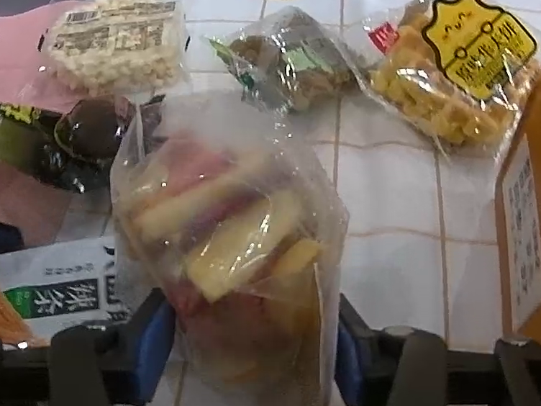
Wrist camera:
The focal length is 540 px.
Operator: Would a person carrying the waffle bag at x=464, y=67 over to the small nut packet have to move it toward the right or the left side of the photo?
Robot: Left.
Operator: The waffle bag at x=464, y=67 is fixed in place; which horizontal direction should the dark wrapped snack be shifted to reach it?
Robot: Right.
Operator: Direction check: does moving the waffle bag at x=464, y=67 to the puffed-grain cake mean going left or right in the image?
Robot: Left.
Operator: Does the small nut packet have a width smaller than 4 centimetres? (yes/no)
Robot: No.
